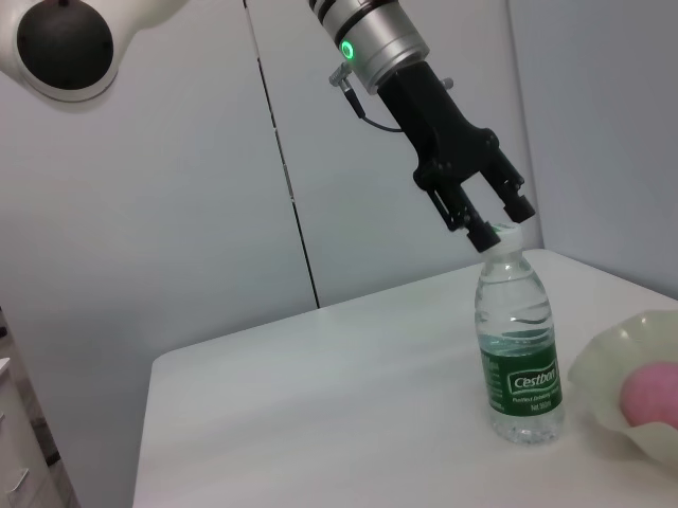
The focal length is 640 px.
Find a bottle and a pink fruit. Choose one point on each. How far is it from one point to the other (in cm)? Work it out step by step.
Bottle: pixel (514, 322), depth ≈ 48.7 cm
Pink fruit: pixel (650, 388), depth ≈ 46.2 cm
Difference in the image plane ≈ 10.1 cm
Depth difference = 48.7 − 46.2 = 2.5 cm
Straight-line distance = √(difference in the image plane² + depth difference²) = √(10.1² + 2.5²) = 10.4 cm
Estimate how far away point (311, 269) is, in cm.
94.0
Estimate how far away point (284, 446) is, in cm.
59.3
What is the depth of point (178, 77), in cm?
82.9
